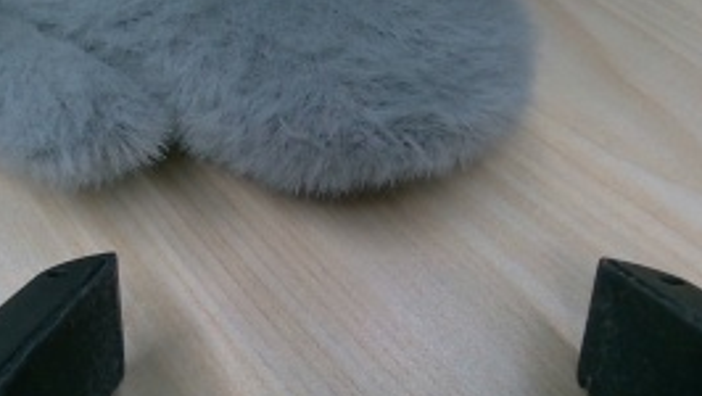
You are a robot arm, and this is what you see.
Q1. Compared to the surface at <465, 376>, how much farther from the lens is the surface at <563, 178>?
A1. 2.6 centimetres

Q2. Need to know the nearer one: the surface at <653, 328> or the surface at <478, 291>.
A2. The surface at <653, 328>

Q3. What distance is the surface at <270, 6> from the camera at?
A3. 11.6 centimetres

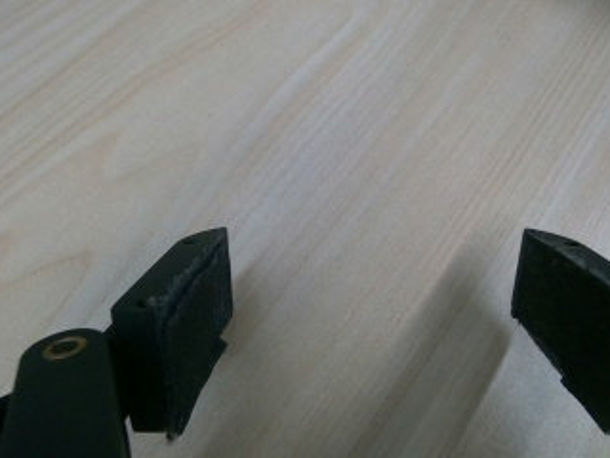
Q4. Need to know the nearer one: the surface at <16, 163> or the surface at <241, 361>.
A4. The surface at <241, 361>

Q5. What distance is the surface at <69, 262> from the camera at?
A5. 11.7 centimetres

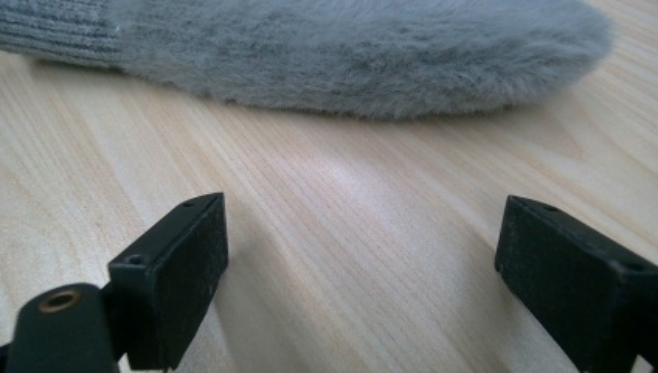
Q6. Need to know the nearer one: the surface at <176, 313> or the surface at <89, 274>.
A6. The surface at <176, 313>

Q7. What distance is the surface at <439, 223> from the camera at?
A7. 10.8 centimetres

